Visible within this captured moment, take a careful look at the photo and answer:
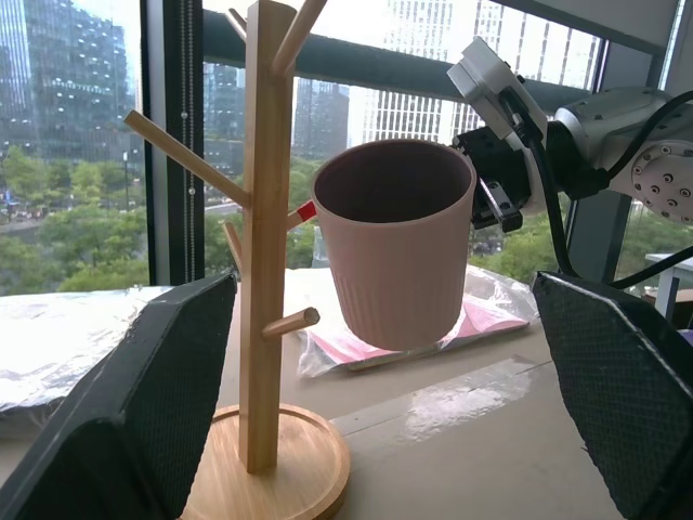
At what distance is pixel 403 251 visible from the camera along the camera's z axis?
20.3cm

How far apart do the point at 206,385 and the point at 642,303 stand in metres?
0.08

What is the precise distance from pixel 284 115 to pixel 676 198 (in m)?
0.25

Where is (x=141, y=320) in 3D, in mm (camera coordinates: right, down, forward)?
(-34, 10, 70)

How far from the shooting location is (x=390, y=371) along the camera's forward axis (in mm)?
458

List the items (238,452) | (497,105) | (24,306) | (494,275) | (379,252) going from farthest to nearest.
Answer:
(494,275) > (24,306) > (238,452) > (497,105) > (379,252)

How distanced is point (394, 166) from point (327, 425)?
21.3 cm

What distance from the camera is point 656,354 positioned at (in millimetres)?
62

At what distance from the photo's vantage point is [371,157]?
0.775 feet

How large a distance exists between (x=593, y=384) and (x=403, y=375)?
0.39 meters

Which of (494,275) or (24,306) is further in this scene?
(494,275)

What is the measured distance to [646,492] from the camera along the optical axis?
0.06m

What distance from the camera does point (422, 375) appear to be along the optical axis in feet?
1.50

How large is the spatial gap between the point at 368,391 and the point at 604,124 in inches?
11.62

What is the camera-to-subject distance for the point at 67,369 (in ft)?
1.12

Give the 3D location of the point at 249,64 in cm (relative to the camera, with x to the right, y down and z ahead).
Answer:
(-5.1, -10.5, 22.7)

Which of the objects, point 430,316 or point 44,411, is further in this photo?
point 44,411

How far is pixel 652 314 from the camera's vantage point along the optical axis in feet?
0.23

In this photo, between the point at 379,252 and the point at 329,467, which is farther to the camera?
the point at 329,467

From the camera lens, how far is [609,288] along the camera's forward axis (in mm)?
82

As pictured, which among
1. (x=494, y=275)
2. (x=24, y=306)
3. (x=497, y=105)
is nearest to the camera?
(x=497, y=105)

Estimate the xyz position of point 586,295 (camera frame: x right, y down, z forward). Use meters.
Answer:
(0.045, 0.006, 0.080)

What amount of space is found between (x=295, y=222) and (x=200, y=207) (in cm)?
54.5
